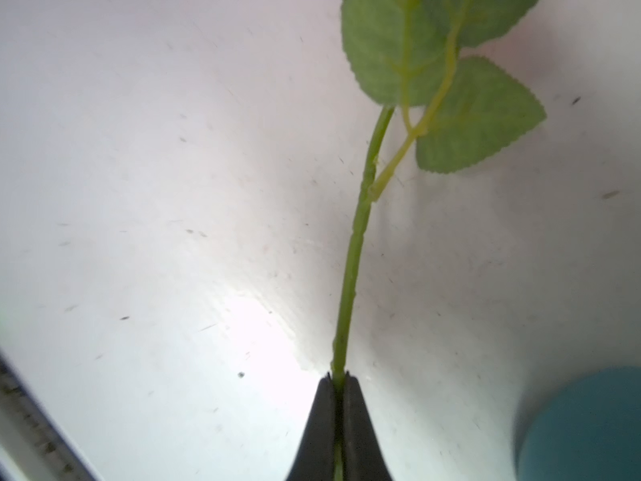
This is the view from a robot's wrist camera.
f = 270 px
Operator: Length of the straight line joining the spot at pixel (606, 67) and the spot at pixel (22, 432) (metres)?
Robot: 0.356 metres
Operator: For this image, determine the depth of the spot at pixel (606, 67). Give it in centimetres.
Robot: 12.0 centimetres
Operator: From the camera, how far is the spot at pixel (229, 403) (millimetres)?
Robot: 143 millimetres
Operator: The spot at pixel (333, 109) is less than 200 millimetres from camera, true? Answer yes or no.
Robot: yes
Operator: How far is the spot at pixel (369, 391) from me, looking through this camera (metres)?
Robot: 0.137 metres
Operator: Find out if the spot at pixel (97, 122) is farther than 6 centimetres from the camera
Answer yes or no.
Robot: yes
